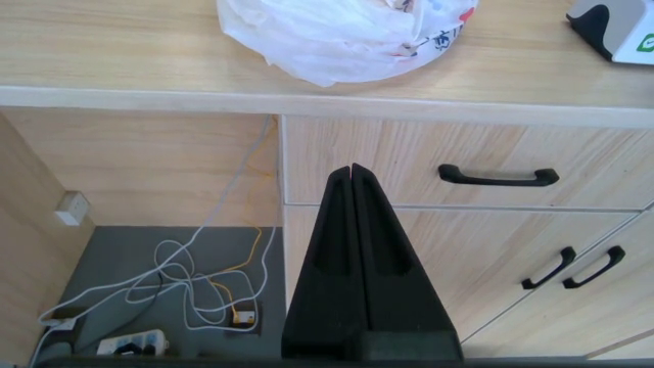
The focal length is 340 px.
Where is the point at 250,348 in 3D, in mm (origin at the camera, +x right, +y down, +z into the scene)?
(-230, 471, 1006)

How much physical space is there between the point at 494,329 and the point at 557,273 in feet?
0.97

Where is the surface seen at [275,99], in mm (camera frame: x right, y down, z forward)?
(-41, -70, 265)

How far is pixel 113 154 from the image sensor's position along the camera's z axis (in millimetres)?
946

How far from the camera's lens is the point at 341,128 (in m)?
0.30

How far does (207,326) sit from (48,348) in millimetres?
439

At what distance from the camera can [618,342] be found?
0.88 m

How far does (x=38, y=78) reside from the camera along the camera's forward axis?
0.817 ft

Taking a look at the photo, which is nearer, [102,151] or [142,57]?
[142,57]

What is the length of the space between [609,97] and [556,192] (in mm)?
118

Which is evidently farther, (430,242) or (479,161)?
(430,242)

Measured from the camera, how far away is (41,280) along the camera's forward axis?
0.97 meters

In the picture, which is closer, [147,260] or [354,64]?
[354,64]

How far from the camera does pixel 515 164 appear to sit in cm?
34.3

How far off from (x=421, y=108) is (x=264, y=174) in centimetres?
80.1

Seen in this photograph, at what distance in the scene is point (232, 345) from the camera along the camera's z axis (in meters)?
1.01

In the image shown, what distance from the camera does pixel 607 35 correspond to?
0.34 m
